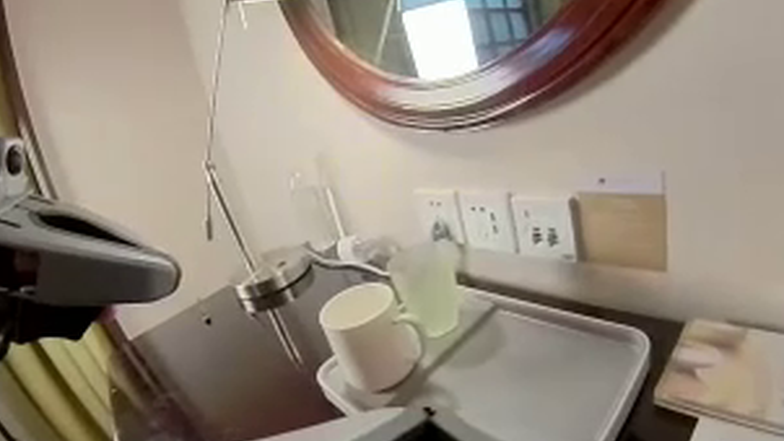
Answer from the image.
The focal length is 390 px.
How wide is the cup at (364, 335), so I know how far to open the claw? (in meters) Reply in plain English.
0.088 meters wide.
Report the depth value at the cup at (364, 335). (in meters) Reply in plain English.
I'd estimate 0.374 meters.
